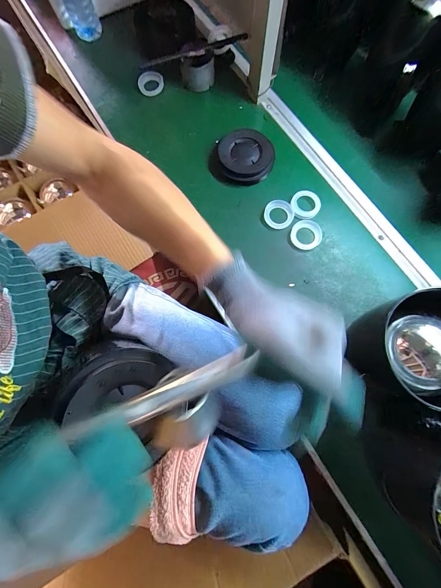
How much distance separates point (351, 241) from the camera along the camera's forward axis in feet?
1.657

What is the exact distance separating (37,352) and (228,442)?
0.250 m

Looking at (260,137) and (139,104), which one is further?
(139,104)

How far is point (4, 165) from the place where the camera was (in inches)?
24.08

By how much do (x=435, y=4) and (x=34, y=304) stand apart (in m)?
0.786

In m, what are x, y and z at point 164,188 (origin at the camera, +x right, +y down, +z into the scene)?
(-0.058, -0.107, 0.259)

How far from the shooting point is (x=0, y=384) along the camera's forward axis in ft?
0.792

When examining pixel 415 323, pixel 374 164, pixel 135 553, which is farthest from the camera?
pixel 374 164

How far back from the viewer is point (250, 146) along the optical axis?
1.731 feet

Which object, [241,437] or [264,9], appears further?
[264,9]

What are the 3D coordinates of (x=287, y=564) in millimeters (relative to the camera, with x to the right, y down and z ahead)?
(95, 385, 361)

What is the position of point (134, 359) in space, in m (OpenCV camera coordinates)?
(-0.086, 0.065, 0.254)

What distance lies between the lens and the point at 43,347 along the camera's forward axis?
28.7cm

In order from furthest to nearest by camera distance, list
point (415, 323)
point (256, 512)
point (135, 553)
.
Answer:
point (135, 553), point (415, 323), point (256, 512)

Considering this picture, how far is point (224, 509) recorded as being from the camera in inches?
10.84

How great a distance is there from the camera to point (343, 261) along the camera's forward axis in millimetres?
488

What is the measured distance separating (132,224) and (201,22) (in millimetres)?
705

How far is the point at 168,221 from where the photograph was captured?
0.819 feet

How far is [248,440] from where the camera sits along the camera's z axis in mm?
308

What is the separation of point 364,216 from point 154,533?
61.4cm

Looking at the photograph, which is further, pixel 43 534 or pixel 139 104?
pixel 139 104

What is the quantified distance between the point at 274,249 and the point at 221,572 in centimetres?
53.5

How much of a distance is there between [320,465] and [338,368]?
0.339 meters
